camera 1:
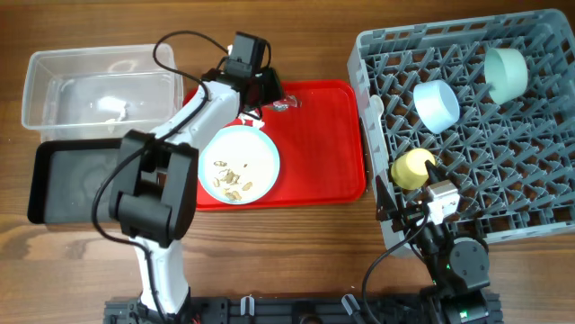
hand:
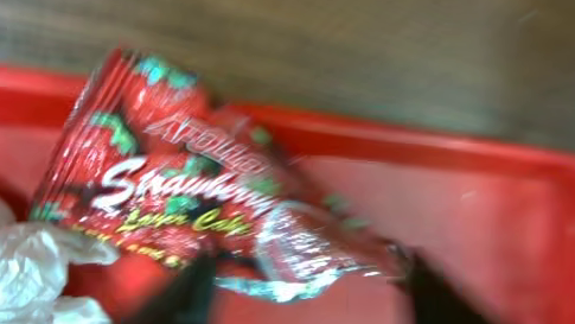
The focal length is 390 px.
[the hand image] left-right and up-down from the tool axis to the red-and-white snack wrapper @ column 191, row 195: left: 0.03m; up: 0.01m
